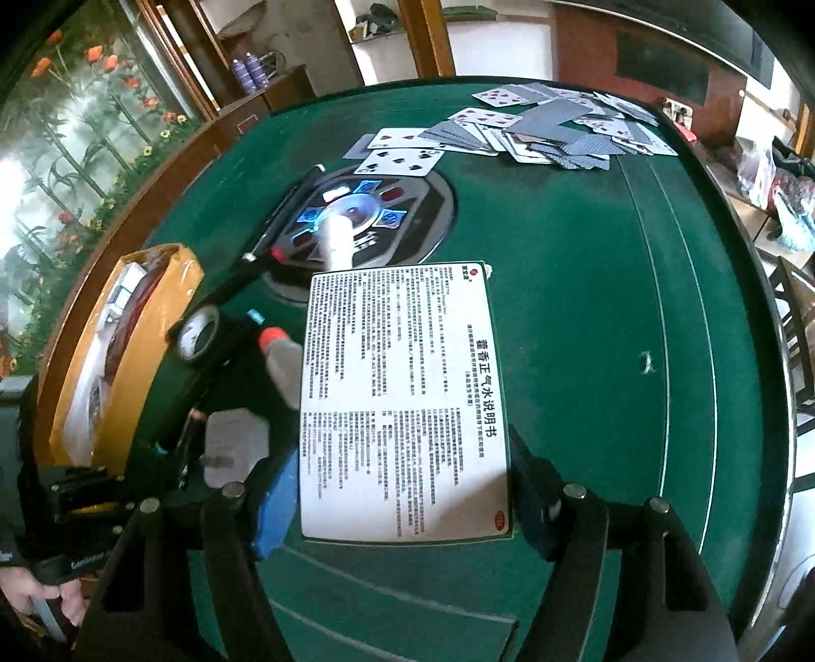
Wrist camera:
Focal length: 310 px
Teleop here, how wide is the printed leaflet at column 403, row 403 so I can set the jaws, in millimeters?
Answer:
about 68 mm
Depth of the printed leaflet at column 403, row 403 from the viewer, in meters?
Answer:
about 0.101 m
